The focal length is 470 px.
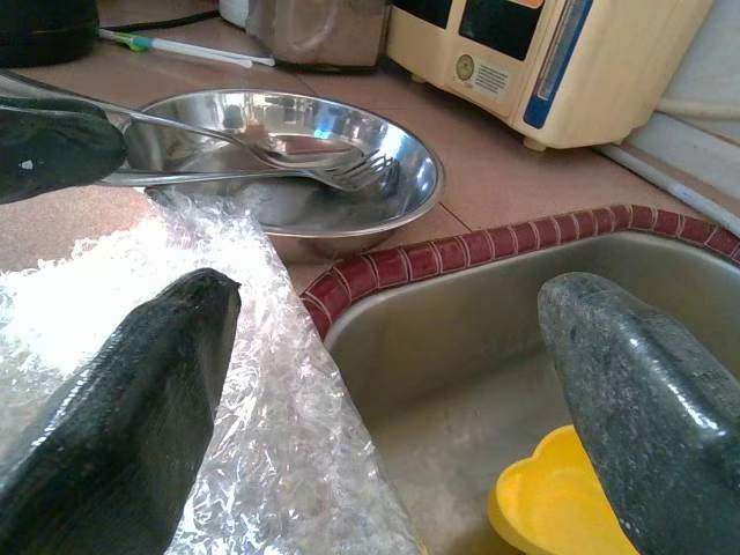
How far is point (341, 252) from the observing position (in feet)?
0.664

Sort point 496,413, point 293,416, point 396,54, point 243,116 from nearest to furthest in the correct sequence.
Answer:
point 293,416 → point 243,116 → point 496,413 → point 396,54

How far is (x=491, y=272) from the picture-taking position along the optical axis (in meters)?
0.260

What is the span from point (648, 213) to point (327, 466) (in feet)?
1.023

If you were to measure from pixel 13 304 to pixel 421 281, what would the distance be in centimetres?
16.6

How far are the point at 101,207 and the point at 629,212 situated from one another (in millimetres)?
326

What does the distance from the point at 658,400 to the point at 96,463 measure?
7.2 centimetres

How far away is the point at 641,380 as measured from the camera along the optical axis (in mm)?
66

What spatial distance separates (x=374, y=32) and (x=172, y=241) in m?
0.343

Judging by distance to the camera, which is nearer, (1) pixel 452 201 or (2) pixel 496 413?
(1) pixel 452 201

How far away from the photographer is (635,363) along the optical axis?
0.222 ft

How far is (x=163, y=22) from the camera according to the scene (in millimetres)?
458

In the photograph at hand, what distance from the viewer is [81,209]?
22.0 centimetres

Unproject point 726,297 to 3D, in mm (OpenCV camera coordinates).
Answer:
(239, 18, 302)

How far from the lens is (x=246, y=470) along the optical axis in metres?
0.102

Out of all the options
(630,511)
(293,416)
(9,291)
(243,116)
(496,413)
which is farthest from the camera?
(496,413)

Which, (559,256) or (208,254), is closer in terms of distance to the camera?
(208,254)

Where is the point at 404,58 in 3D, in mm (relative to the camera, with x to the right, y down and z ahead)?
(33, -195, 421)

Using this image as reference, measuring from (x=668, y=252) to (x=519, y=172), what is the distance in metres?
0.116

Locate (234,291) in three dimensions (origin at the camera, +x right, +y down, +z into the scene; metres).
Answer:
(-0.028, 0.004, 0.095)

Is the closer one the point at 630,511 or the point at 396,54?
the point at 630,511

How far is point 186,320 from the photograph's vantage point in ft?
0.235

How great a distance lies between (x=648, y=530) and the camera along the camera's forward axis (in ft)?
0.214
